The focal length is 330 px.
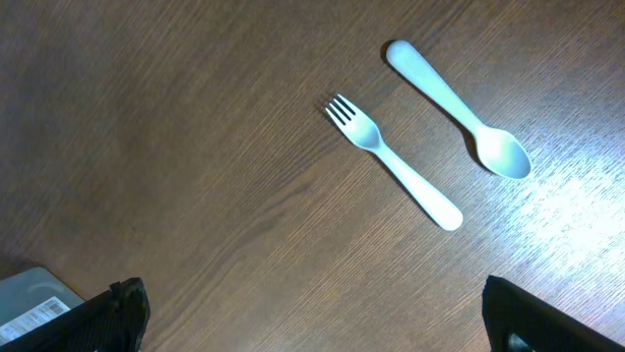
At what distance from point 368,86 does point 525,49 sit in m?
0.134

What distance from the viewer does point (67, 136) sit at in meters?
0.316

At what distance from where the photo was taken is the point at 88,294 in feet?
1.122

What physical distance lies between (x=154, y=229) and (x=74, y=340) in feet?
0.926

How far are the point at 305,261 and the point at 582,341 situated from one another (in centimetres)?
26.9

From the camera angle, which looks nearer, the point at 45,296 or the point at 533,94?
the point at 533,94

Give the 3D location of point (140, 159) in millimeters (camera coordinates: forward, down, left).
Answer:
(315, -16, 166)

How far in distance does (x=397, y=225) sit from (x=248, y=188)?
0.474 ft

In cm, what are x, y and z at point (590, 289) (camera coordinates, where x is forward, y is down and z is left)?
(30.7, 10.5, -25.8)

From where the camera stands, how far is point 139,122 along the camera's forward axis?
1.016ft

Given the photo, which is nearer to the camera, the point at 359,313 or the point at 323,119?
the point at 323,119

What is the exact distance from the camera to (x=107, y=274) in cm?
33.7

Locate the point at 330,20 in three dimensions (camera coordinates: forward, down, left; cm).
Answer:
(28.5, -13.4, -1.6)

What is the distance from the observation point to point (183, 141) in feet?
1.017

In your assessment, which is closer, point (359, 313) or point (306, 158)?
point (306, 158)

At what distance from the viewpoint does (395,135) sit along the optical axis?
29.7 cm

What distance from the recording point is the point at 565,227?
30.0 centimetres

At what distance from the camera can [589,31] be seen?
273 millimetres

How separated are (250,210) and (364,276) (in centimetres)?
12.7

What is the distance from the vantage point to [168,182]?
31.7 cm

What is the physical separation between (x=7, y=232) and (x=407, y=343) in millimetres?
427
